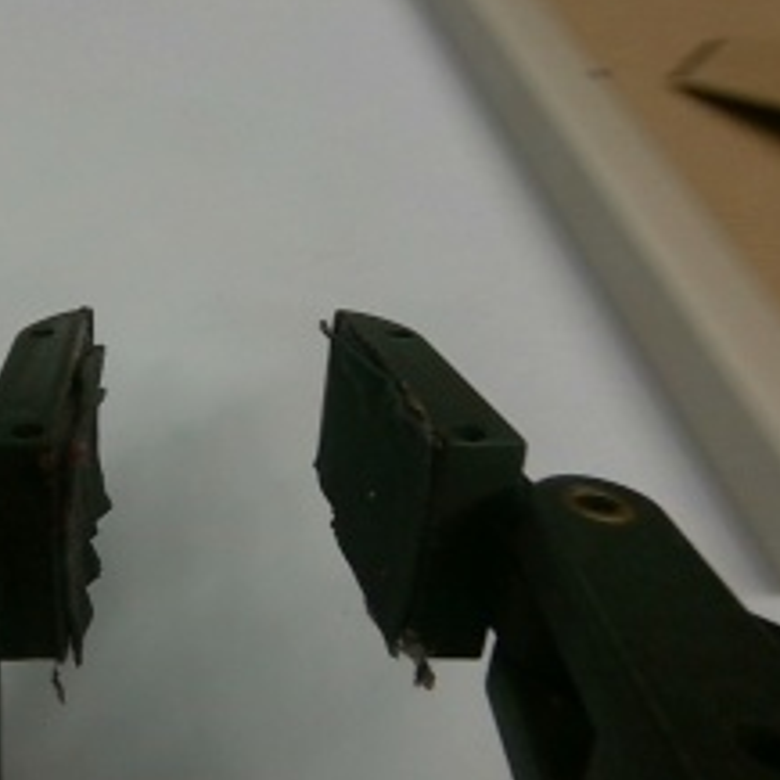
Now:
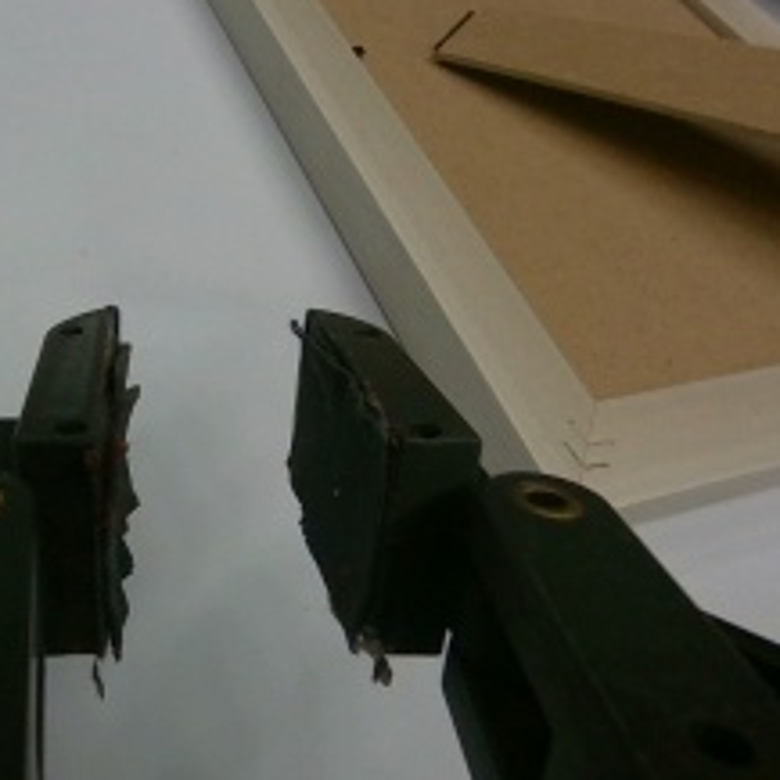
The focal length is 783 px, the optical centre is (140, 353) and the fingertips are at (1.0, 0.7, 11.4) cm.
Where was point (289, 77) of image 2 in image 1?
[524, 97]
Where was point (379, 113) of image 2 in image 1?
[619, 137]
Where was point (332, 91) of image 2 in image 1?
[570, 112]
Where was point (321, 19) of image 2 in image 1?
[557, 41]
